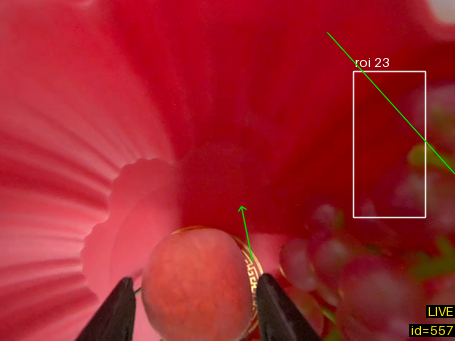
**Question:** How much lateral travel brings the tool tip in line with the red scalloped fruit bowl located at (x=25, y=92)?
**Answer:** Left by 60 mm.

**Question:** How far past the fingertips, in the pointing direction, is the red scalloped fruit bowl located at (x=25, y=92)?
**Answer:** ~27 mm.

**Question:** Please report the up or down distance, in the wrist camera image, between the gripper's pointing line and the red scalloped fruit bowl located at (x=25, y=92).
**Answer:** Up by 65 mm.

